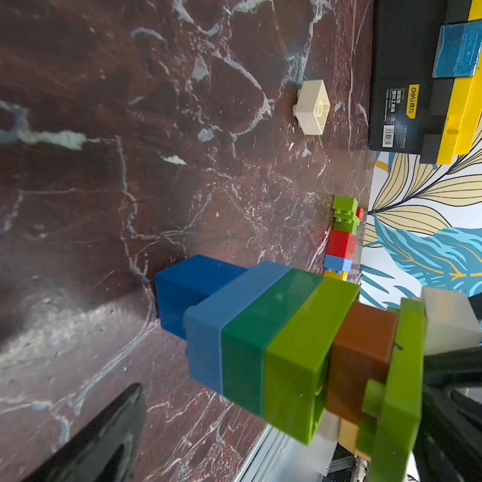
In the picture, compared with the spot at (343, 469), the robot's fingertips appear higher.
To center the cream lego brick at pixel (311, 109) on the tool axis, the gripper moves 1.3 inches to the right and 3.0 inches up.
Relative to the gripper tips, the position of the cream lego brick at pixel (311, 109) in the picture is higher.
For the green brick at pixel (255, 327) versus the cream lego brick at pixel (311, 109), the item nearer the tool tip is the green brick.
